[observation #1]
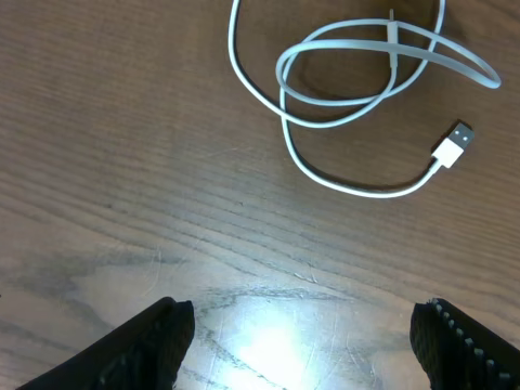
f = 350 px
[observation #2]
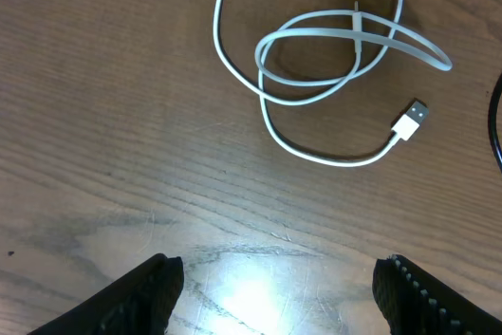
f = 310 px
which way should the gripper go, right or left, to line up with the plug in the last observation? Right
